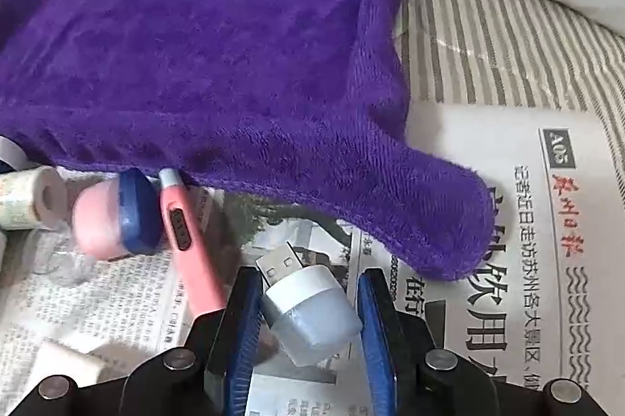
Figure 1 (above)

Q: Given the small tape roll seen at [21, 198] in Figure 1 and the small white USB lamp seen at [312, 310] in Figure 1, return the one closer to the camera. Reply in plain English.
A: Going with the small white USB lamp.
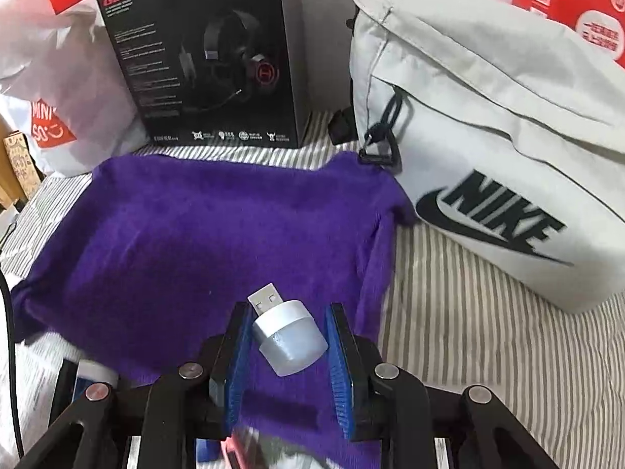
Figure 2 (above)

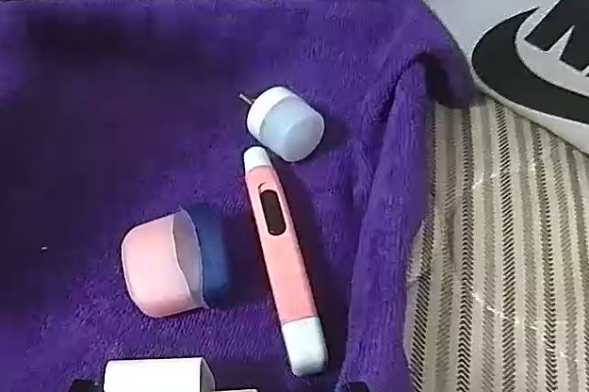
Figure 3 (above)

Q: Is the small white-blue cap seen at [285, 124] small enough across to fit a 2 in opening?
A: yes
